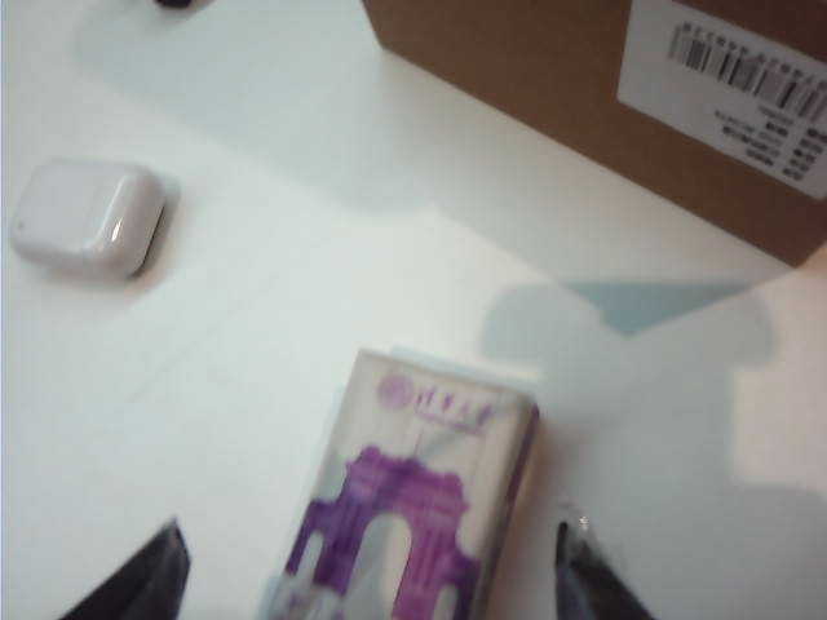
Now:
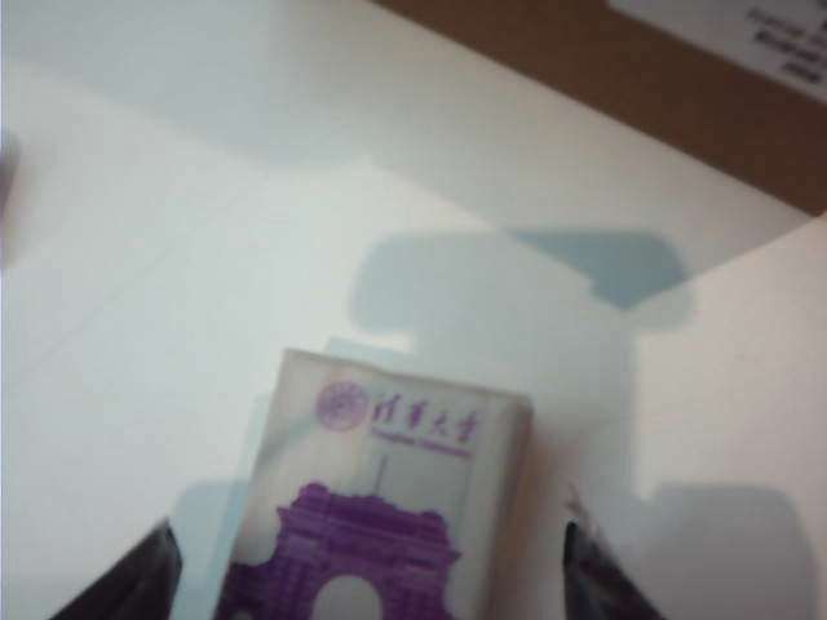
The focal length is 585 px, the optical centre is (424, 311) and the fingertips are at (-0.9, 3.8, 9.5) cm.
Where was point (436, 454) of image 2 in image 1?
[459, 431]
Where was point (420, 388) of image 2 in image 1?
[451, 383]
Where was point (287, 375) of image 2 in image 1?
[359, 368]
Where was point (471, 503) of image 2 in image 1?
[481, 469]
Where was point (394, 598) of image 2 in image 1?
[421, 533]
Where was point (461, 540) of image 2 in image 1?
[472, 496]
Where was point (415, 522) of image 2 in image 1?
[440, 480]
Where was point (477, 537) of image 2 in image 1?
[484, 497]
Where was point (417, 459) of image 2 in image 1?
[445, 435]
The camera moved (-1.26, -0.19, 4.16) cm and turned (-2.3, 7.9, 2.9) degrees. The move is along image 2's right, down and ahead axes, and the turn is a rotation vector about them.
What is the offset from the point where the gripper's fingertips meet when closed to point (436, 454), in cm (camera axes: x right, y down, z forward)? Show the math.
In image 1: (459, 431)
Lens distortion: small
With the camera's turn undone = (459, 431) rotated by (2.3, -7.9, -2.9) degrees = (384, 407)
Parallax in x = 384 - 436 = -52 px
Pixels from centre = 384 - 424 = -40 px
Depth = (focal length × move right - pixels from centre × move ahead) / parallax = (585 × (-1.26) - (-40) × 4.16) / (-52) = (-737.1 - (-166.4)) / (-52) = -570.7 / (-52) = 11.0 cm
Right of the camera = (x - centre x) × depth / focal length = (436 - 424) × 11.0 / 585 = 0.2 cm
Down from the camera = (y - centre y) × depth / focal length = (454 - 311) × 11.0 / 585 = 2.7 cm
From the fingertips = (right, down, depth) - fingertips = (0.2, 2.7, 11.0) - (-0.9, 3.8, 9.5) = (1.1, -1.1, 1.5) cm
Would closing now pinch that exact spot? no
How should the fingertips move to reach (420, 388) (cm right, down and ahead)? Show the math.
In image 1: (451, 383)
Lens distortion: small
With the camera's turn undone = (451, 383) rotated by (2.3, -7.9, -2.9) degrees = (373, 360)
Parallax in x = 373 - 420 = -47 px
Pixels from centre = 373 - 424 = -51 px
Depth = (focal length × move right - pixels from centre × move ahead) / parallax = (585 × (-1.26) - (-51) × 4.16) / (-47) = (-737.1 - (-212.16)) / (-47) = -524.94 / (-47) = 11.2 cm
Right of the camera = (x - centre x) × depth / focal length = (420 - 424) × 11.2 / 585 = -0.1 cm
Down from the camera = (y - centre y) × depth / focal length = (388 - 311) × 11.2 / 585 = 1.5 cm
From the fingertips = (right, down, depth) - fingertips = (-0.1, 1.5, 11.2) - (-0.9, 3.8, 9.5) = (0.8, -2.3, 1.7) cm
Would closing now pinch that exact spot? no
